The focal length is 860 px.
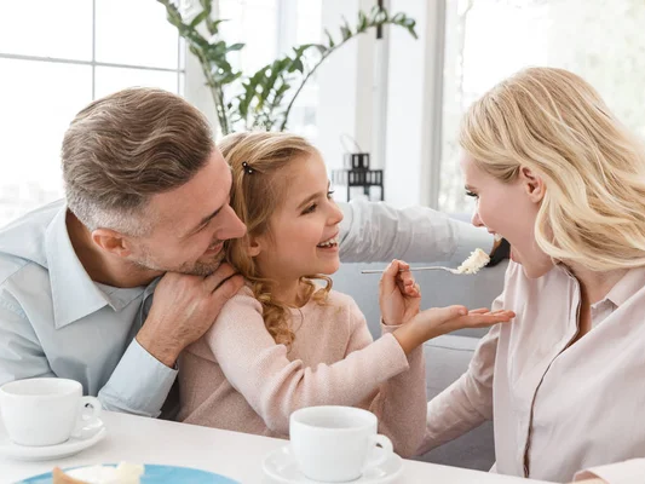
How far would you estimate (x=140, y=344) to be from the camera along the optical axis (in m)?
1.37

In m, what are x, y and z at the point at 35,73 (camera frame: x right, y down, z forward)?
(-0.99, -0.58, 2.99)

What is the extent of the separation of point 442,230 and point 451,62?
229 centimetres

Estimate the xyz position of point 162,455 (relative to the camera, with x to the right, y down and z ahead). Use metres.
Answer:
(-0.20, 0.27, 1.08)

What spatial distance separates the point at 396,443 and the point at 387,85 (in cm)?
333

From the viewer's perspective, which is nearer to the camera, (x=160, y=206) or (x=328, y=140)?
(x=160, y=206)

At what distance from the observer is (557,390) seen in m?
1.38

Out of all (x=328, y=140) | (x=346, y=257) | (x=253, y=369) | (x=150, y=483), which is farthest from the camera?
(x=328, y=140)

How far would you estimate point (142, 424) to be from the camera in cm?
121

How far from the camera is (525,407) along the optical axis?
1.43 m

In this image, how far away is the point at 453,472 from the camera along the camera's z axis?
1.02 meters

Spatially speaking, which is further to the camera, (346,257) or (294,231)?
(346,257)

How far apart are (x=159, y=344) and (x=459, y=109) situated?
3.48m

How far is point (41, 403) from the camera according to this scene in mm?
1046

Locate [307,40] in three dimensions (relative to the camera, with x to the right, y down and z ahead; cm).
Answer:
(-7, -103, 441)

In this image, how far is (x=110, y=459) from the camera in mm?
1070

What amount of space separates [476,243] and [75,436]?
1614 mm

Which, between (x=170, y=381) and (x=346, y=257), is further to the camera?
(x=346, y=257)

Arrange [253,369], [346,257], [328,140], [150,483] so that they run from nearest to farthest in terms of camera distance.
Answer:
[150,483]
[253,369]
[346,257]
[328,140]

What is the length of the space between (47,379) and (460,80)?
12.4 feet

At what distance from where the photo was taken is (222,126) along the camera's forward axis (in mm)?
3593

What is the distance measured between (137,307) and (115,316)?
0.16ft

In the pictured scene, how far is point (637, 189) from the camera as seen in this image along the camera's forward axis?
133 centimetres
